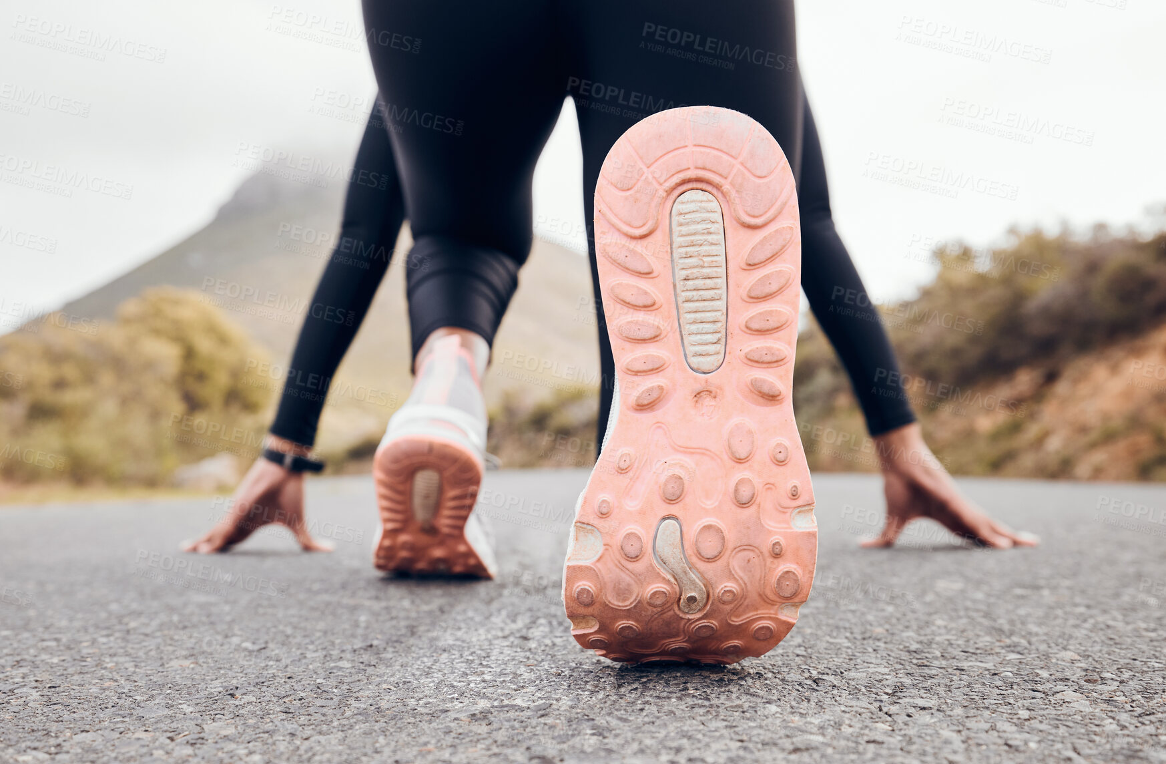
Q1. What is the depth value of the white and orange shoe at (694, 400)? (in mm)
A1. 443 mm.

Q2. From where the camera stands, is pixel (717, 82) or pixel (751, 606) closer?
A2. Pixel (751, 606).

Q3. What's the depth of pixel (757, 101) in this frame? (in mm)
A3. 498 mm.

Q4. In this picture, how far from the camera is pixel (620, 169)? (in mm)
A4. 462 mm.

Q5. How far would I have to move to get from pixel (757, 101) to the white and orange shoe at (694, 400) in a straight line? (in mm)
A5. 167 mm.

